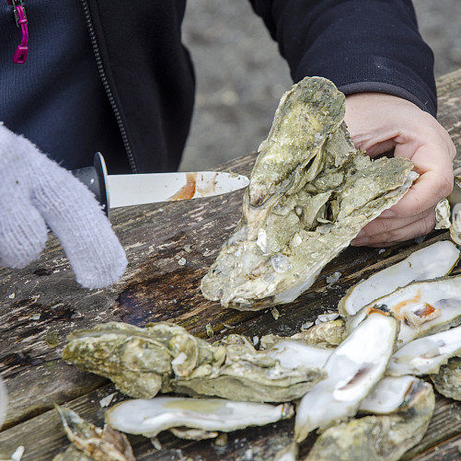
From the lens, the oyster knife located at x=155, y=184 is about 0.529 metres away.
